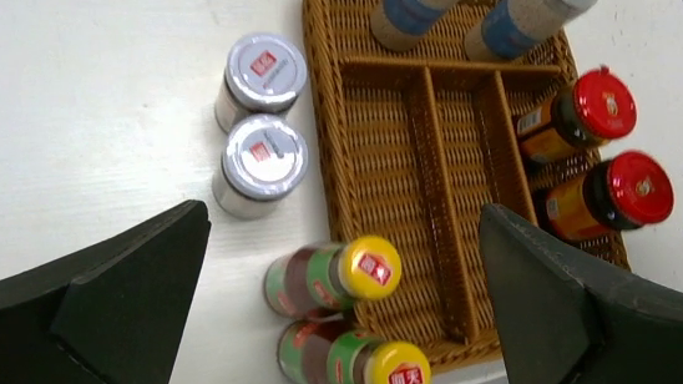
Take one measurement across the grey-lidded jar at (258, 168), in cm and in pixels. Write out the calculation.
Actual span ≈ 5.6 cm
Edges: (228, 138), (284, 194)
Span in pixels = sqrt((284 - 228)^2 + (194 - 138)^2) = 79 px
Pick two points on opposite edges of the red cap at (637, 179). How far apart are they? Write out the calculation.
Actual span ≈ 6.2 cm
Edges: (628, 151), (651, 222)
Span in pixels = sqrt((651 - 628)^2 + (222 - 151)^2) = 75 px
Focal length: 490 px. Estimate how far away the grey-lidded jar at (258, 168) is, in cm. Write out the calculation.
Depth = focal length * actual span / span in pixels = 490 * 5.6 / 79 = 34.7 cm
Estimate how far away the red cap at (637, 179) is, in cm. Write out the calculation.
Depth = focal length * actual span / span in pixels = 490 * 6.2 / 75 = 40.5 cm
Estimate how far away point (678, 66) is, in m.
0.711
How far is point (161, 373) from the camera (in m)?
0.118
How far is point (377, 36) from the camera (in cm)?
51.4
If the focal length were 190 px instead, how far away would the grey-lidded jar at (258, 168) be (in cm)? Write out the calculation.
Depth = focal length * actual span / span in pixels = 190 * 5.6 / 79 = 13.5 cm
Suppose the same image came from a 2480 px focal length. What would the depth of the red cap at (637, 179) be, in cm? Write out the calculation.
Depth = focal length * actual span / span in pixels = 2480 * 6.2 / 75 = 205.0 cm
